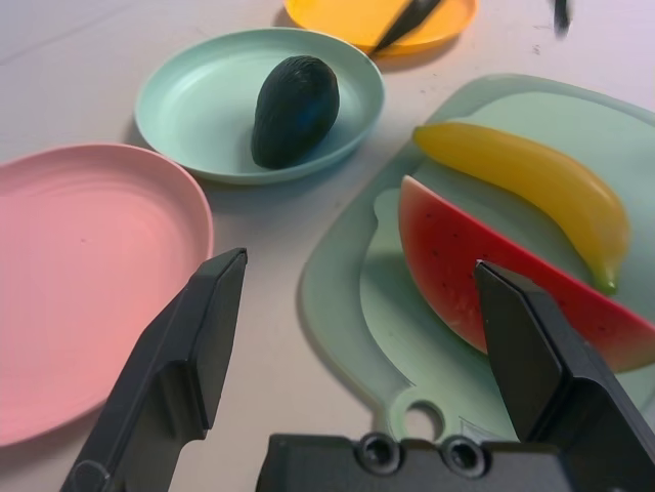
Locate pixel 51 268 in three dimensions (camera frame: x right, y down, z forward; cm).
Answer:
(-17.2, 1.2, 25.0)

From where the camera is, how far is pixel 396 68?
14.64 inches

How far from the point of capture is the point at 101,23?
0.445 metres

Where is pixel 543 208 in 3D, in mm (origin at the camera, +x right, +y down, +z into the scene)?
(139, -26, 259)

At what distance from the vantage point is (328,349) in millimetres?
218

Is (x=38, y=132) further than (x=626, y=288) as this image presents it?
Yes

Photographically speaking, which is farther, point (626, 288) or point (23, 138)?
point (23, 138)

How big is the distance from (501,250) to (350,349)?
92mm

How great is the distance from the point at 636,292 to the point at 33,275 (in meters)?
0.359

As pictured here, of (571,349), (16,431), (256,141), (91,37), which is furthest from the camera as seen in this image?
(91,37)

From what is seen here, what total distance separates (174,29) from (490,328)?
17.90 inches

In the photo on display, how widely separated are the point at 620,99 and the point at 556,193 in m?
0.167

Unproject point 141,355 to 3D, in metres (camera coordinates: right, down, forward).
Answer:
(-0.037, 0.021, 0.079)

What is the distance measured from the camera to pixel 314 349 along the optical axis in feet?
0.719

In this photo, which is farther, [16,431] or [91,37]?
[91,37]

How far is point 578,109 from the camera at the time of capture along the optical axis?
1.084 ft

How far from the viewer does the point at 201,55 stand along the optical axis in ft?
1.178

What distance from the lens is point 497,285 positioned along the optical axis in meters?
0.110

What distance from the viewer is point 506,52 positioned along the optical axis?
38.4cm

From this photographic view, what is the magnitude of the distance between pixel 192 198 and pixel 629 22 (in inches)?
18.53

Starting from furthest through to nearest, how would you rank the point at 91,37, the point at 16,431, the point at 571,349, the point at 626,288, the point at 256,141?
the point at 91,37 → the point at 256,141 → the point at 626,288 → the point at 16,431 → the point at 571,349

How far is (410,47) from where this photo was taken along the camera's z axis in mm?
375

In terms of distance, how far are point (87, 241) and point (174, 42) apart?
25.5 cm
